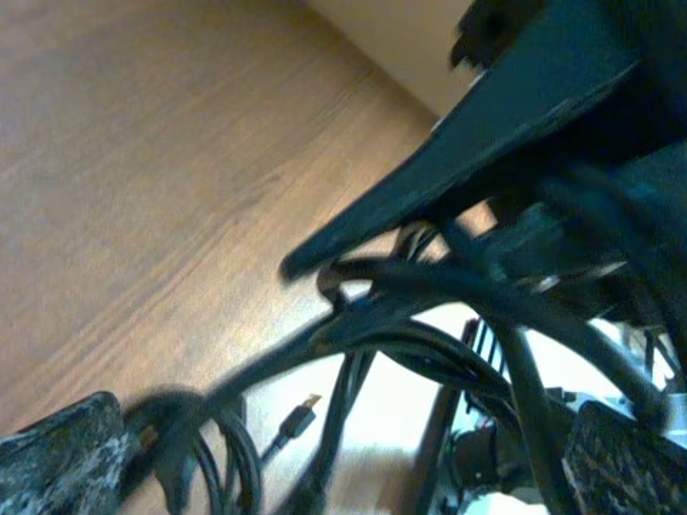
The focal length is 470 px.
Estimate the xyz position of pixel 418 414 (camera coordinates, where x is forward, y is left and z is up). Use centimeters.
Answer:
(52.3, -8.5, -17.7)

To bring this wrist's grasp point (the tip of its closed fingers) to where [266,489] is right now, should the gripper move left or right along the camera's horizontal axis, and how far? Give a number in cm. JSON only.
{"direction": "left", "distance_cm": 6.9}

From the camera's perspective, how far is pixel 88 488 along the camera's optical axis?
0.272 feet

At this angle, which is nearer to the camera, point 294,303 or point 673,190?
point 673,190

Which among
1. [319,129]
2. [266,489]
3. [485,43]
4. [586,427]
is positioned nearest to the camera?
[586,427]

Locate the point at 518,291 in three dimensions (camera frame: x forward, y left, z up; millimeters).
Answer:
(93, -35, -7)

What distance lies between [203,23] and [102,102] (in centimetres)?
22.4

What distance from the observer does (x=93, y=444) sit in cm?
8.3

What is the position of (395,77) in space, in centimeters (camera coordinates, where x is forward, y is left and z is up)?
(84.1, -9.5, 32.6)

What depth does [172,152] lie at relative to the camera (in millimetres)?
527

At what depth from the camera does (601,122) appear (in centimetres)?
9.8

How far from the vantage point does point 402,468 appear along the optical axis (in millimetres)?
481

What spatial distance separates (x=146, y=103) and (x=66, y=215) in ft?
0.577

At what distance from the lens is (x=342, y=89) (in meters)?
0.745

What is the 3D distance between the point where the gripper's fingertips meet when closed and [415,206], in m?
0.046

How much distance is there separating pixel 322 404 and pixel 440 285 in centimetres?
40.7

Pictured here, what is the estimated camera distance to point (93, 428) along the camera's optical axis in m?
0.083

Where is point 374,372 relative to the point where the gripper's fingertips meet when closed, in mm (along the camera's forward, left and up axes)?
(427, -33, -96)

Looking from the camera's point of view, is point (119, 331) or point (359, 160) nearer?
point (119, 331)

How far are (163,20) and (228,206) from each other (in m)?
0.291

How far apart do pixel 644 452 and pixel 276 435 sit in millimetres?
401

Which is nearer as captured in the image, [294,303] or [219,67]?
[294,303]

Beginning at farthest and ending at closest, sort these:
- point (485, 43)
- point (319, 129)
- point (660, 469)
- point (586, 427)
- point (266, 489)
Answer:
point (319, 129)
point (266, 489)
point (485, 43)
point (586, 427)
point (660, 469)

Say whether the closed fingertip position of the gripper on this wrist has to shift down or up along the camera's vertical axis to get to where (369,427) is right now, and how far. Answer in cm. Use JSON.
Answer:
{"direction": "down", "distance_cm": 14.4}

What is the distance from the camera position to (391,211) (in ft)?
0.301

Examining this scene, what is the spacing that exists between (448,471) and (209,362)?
10.42 inches

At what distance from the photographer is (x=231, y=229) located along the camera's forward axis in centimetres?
51.6
